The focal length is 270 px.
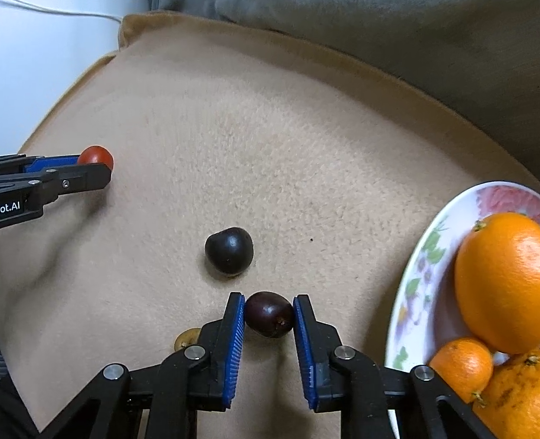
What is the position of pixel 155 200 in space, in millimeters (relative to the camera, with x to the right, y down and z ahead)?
(-82, -15, 180)

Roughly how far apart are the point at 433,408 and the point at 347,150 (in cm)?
15.5

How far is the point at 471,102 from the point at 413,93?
4.7 centimetres

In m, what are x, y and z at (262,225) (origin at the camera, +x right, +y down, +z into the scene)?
(-0.005, 0.004, 0.160)

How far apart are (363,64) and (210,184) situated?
0.149 meters

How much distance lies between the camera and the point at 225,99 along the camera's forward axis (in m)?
0.203

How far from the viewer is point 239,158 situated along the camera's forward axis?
180 millimetres

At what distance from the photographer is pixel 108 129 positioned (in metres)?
0.220

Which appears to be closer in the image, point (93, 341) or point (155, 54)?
point (93, 341)

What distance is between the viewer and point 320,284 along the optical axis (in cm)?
14.3

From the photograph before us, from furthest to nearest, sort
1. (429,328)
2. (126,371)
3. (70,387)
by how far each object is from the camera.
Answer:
(70,387) > (429,328) > (126,371)

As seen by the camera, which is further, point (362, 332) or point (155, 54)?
point (155, 54)

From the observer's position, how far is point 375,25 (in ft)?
0.420

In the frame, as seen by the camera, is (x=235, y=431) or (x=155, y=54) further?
(x=155, y=54)

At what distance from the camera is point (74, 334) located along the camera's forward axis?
150 mm

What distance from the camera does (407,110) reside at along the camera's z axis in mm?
169

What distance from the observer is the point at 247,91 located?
20.3cm

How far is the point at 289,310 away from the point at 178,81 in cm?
23.1

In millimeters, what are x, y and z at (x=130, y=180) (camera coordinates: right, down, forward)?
(-111, -32, 191)

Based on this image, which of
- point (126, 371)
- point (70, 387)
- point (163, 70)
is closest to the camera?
point (126, 371)

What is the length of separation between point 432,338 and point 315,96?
0.599ft

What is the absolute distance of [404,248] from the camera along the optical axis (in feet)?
0.464

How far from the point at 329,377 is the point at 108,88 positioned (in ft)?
1.143
